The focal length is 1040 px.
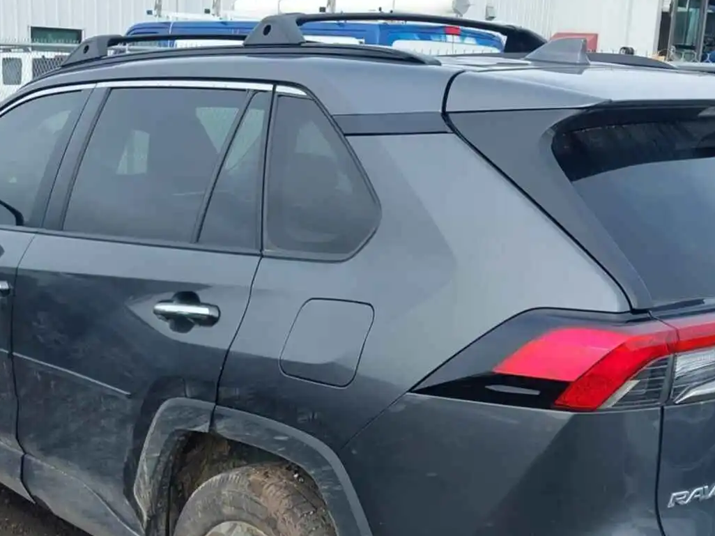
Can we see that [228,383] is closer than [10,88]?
Yes

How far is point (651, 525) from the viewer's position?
2024 millimetres

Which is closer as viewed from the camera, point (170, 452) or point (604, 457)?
point (604, 457)

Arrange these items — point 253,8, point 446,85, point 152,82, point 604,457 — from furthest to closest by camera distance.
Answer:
1. point 253,8
2. point 152,82
3. point 446,85
4. point 604,457

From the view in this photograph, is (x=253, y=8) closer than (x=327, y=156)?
No

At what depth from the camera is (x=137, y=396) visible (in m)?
2.94

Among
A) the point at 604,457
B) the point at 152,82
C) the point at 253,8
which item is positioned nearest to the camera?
the point at 604,457

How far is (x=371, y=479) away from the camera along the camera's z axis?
7.49 feet

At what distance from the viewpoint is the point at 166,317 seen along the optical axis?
2852mm

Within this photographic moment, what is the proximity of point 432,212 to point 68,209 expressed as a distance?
1554 mm

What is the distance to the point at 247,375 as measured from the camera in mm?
2568

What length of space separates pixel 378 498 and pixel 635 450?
582 mm

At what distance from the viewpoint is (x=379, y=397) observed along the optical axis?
2.26 meters

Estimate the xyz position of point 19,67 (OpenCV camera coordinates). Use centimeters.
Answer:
(-518, -306, 1602)

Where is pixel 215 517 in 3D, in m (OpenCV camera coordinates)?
(-0.38, 0.67, 2.72)

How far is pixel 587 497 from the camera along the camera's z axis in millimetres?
2015

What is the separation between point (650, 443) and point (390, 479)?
56cm

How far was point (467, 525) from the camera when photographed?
2141 mm

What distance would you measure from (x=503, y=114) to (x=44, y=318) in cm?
172

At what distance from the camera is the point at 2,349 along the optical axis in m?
3.54

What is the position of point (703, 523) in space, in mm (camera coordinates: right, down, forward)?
(704, 519, 2095)

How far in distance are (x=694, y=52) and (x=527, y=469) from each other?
64.7ft

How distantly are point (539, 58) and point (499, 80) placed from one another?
1.97 ft
